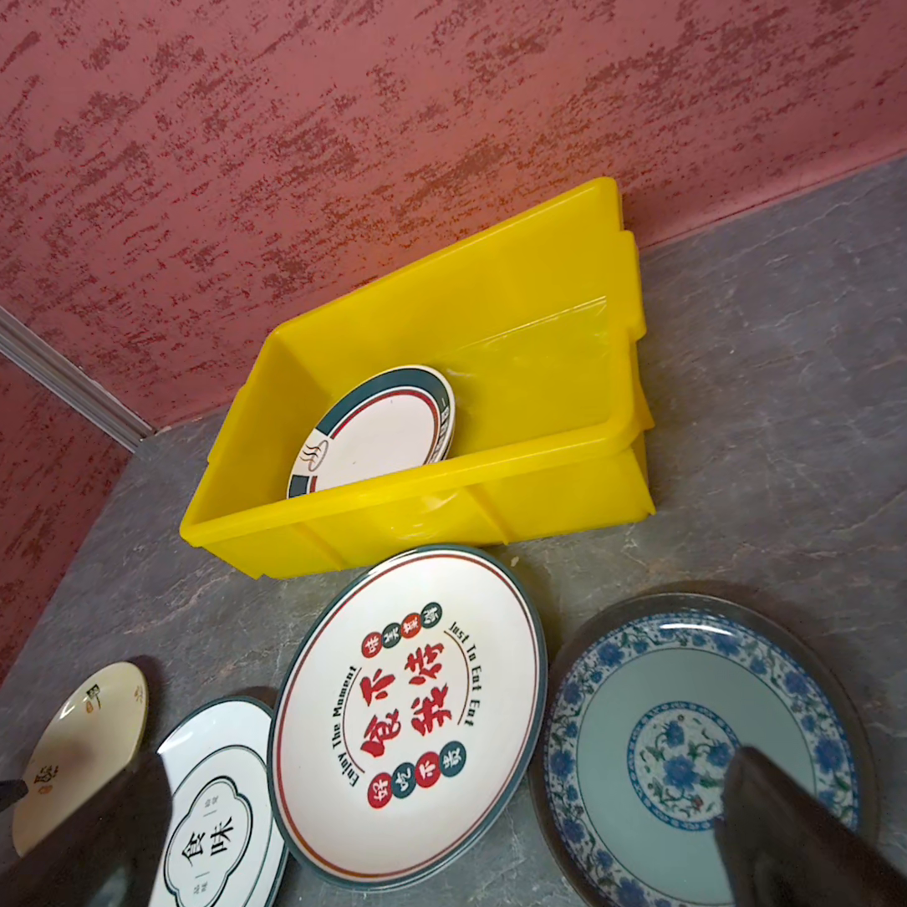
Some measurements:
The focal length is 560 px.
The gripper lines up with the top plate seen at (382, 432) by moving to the left.
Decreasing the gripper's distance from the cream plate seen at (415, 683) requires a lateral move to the left.
